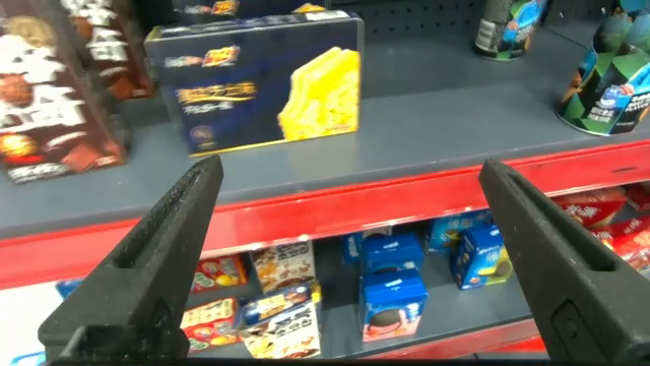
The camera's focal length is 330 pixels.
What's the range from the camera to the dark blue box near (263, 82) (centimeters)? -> That's 27.5 centimeters.
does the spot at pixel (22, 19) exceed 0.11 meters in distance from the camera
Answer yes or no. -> yes
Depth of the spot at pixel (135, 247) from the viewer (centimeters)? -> The spot at pixel (135, 247) sits about 8.2 centimeters away.
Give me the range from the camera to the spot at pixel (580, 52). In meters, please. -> Around 0.481 meters.
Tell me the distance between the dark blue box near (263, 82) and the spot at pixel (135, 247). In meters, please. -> It's about 0.218 meters.
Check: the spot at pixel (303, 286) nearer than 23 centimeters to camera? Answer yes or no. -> no
